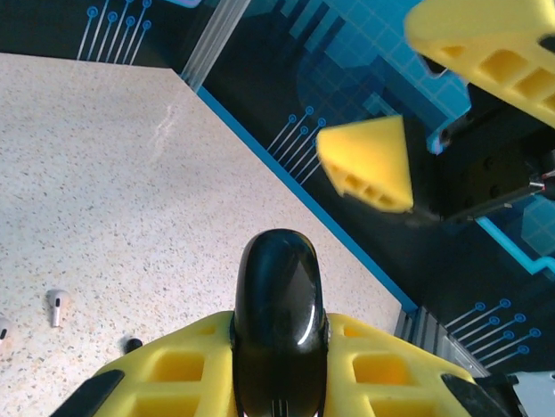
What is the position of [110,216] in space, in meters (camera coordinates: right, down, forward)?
(-0.198, 0.009, 0.407)

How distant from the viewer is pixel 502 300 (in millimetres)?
656

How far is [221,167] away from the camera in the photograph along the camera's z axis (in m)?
0.623

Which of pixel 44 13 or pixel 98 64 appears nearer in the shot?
pixel 44 13

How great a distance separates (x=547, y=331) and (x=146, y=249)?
0.715 m

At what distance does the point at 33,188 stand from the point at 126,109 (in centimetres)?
24.4

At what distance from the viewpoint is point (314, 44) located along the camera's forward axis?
68.9 centimetres

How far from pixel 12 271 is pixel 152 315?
0.431 ft

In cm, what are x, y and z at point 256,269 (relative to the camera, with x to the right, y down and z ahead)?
(-0.5, 1.3, 7.6)

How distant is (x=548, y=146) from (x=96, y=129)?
20.34 inches

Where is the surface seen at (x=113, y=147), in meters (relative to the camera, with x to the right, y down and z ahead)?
(-0.234, -0.087, 0.490)

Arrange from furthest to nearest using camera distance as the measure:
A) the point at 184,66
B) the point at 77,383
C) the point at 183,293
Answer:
the point at 184,66 → the point at 183,293 → the point at 77,383

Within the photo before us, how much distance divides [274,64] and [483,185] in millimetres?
648

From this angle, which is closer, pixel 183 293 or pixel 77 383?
pixel 77 383

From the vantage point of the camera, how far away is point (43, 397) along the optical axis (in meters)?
0.260

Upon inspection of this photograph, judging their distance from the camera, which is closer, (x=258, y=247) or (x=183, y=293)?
(x=258, y=247)

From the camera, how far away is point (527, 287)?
0.632m

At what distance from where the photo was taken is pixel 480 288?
0.668 m

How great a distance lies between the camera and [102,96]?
55.4 cm

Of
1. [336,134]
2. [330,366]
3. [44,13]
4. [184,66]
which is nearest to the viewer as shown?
[330,366]

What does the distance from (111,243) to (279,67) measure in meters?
0.523

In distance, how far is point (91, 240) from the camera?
0.372 metres

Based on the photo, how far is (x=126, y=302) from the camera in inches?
13.75
